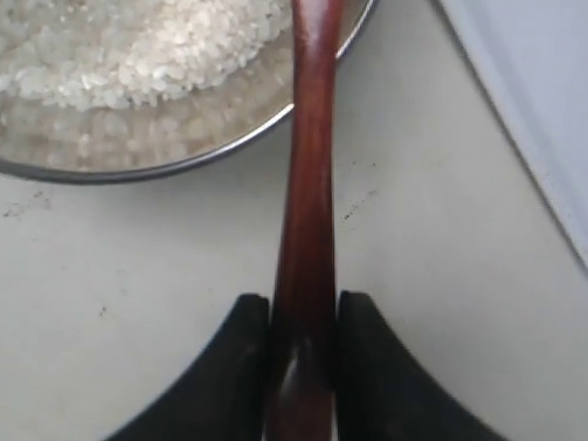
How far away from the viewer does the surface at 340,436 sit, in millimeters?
Close to 109mm.

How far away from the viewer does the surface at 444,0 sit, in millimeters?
Close to 208mm.

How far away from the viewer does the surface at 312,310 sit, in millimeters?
Close to 109mm.

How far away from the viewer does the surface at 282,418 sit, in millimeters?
Close to 111mm.

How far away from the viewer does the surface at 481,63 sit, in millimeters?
Close to 224mm.

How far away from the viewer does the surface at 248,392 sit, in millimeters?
Close to 85mm.

